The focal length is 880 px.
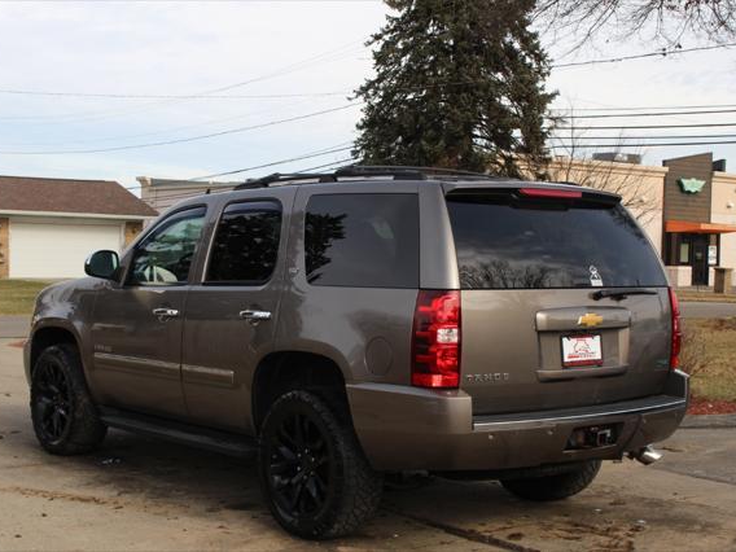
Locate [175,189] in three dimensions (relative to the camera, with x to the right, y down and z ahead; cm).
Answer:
(-1198, -536, 5506)

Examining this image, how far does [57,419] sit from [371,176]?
334 cm

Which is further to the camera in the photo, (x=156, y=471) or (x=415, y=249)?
(x=156, y=471)

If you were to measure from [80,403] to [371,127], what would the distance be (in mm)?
26116

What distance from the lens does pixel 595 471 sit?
568cm

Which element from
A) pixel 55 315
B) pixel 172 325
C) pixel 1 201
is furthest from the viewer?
pixel 1 201

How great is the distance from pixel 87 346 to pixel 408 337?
3106 mm

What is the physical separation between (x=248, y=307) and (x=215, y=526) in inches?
50.0

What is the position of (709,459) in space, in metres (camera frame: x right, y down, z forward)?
(2.71, 1.45, 6.98)

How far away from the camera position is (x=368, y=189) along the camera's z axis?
15.9 ft

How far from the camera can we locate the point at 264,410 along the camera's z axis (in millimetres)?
5173

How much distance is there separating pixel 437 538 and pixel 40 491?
8.74 ft

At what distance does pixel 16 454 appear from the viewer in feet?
22.6

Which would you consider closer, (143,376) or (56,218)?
(143,376)

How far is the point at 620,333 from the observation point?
187 inches

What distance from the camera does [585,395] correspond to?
4.61m

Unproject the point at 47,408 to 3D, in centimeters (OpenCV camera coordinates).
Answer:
(-248, 103, 685)

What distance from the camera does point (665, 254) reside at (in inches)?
1910

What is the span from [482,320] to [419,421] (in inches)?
22.7

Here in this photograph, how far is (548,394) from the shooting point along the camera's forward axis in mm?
4462

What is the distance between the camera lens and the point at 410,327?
14.0ft

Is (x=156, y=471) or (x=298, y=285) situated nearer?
(x=298, y=285)

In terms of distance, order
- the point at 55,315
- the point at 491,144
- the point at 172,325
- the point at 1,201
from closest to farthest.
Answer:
the point at 172,325, the point at 55,315, the point at 491,144, the point at 1,201
